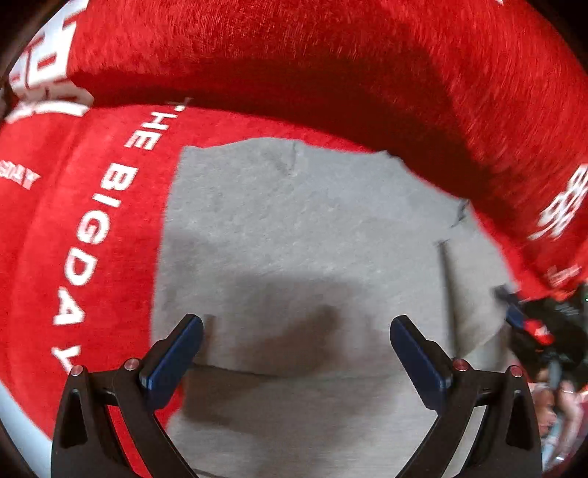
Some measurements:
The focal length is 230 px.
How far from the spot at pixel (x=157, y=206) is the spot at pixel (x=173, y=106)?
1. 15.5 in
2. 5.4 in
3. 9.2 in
2.
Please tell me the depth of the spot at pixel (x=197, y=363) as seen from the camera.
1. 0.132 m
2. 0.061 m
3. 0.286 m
1.
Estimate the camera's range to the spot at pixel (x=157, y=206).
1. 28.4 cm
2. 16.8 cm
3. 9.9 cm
2.
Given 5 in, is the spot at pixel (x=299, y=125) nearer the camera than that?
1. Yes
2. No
2.
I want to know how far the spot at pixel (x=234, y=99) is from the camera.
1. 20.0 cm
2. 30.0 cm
1.
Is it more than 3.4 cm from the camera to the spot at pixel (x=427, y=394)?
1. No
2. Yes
2.
